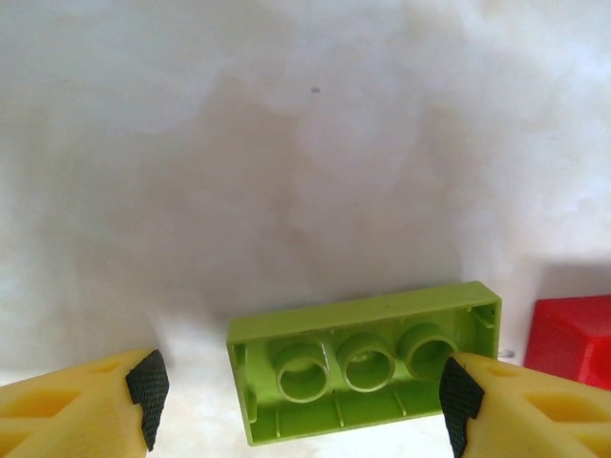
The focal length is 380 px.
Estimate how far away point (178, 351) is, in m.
0.099
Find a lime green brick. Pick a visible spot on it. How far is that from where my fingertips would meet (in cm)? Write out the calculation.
Where the fingertips would meet: at (302, 369), depth ≈ 9.4 cm
Lime green brick: at (319, 369), depth ≈ 9.4 cm
Ahead = object depth - fingertip depth = 9.4 - 9.4 = 0.0 cm
Right of the fingertips ≈ 0.4 cm
Down from the fingertips ≈ 0.0 cm
Straight-line distance = sqrt(ahead^2 + right^2 + down^2) = sqrt(0.0^2 + 0.4^2 + 0.0^2) = 0.4 cm
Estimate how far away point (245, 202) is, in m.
0.088
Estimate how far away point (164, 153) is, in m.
0.083
